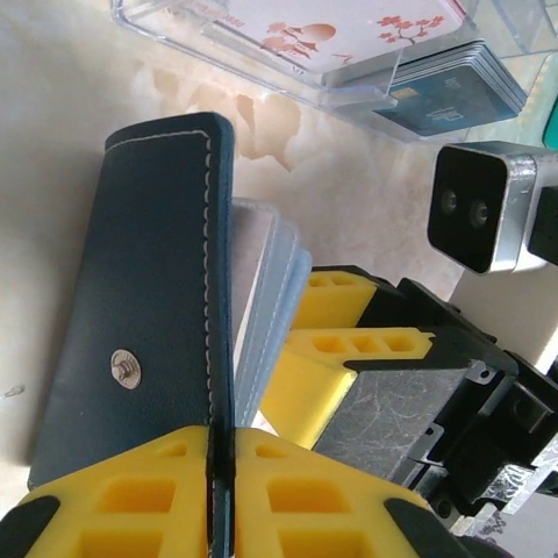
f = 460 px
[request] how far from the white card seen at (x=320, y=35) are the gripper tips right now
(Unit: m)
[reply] 0.129 metres
